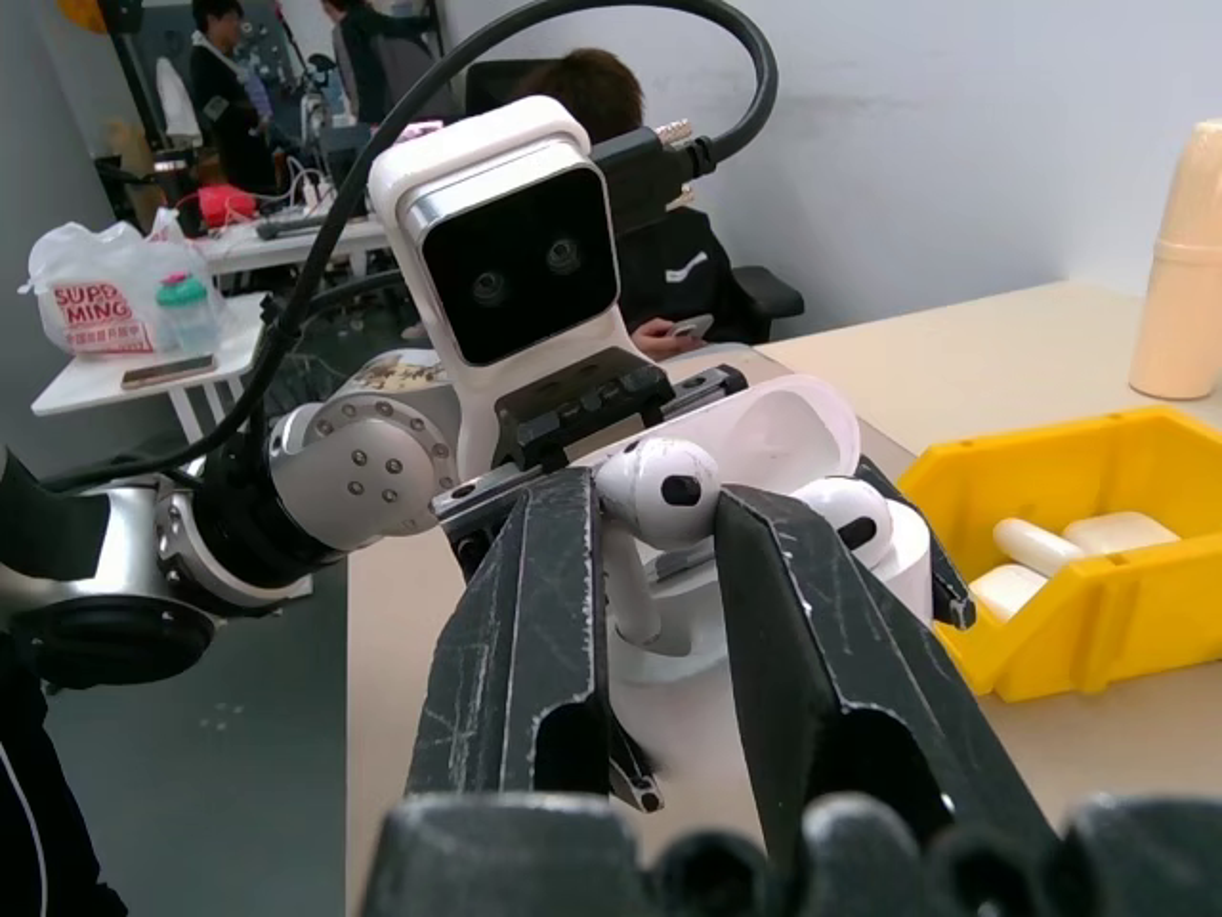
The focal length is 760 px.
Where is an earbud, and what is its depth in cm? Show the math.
Location: (659, 486)
Edge pixels: (656, 438), (656, 547)
Apparent size = 547 - 438 = 109 px
True size ≈ 1.4 cm
Distance = focal length * true size / apparent size = 760 * 1.4 / 109 = 9.8 cm
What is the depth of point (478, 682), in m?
0.061
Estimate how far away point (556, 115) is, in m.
0.153
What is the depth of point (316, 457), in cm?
25.6
